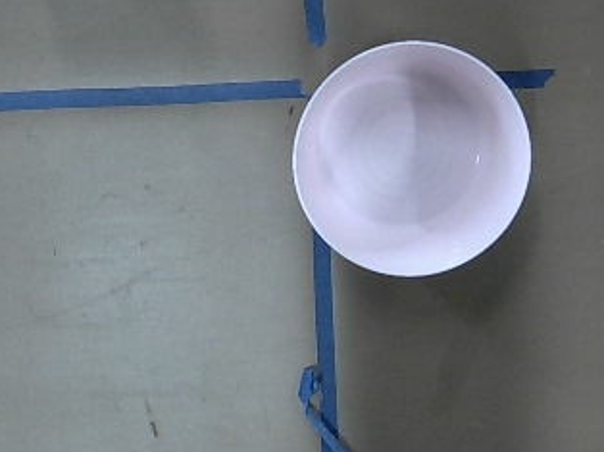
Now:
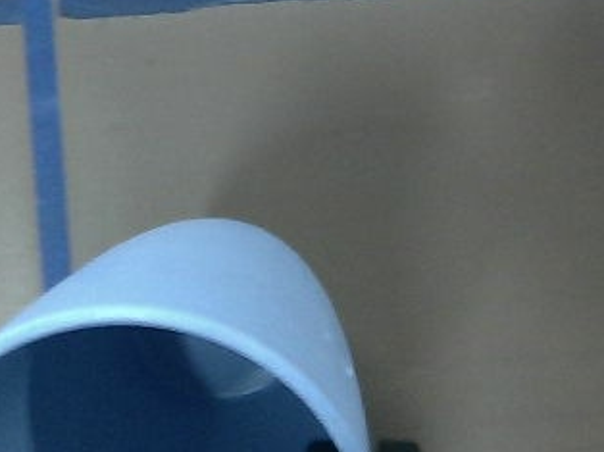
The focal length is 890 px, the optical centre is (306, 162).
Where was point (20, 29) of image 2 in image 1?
out of view
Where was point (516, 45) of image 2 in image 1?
out of view
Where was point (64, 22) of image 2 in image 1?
out of view
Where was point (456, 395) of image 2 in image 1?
out of view
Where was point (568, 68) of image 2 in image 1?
out of view
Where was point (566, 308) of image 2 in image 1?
out of view
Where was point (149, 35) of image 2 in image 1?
out of view
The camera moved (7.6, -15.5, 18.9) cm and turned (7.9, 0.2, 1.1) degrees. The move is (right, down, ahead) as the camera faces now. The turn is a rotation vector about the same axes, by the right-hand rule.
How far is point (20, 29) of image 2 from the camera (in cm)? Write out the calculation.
Match in image 1: out of view, so can't triangulate
Depth by eye ≈ 29.0 cm
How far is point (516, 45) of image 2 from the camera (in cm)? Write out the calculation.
Match in image 1: out of view, so can't triangulate
Depth by eye ≈ 29.0 cm
